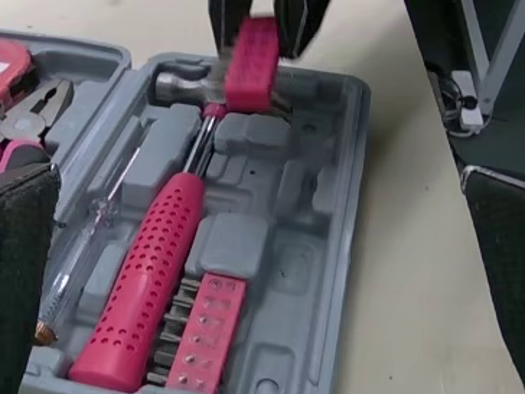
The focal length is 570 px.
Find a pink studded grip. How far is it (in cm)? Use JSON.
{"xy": [147, 270], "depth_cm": 20.6}
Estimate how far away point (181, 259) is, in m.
0.214
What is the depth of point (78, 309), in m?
0.207
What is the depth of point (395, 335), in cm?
21.3
